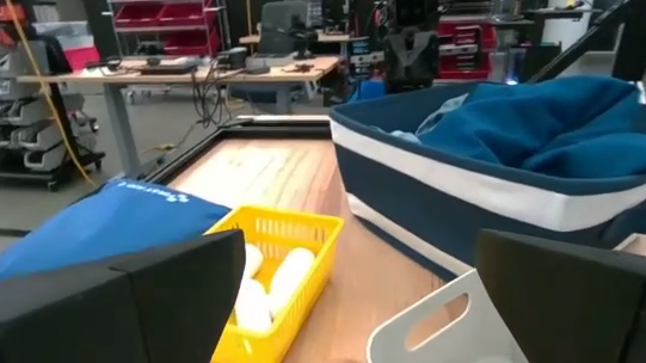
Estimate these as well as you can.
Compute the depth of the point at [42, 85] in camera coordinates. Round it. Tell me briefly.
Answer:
Its depth is about 8 feet.
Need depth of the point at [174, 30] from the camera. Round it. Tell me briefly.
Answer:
That's 15 feet.
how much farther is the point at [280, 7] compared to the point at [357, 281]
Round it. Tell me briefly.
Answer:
The gap is 8 feet.
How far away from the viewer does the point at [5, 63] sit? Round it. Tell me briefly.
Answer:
Around 7 feet.
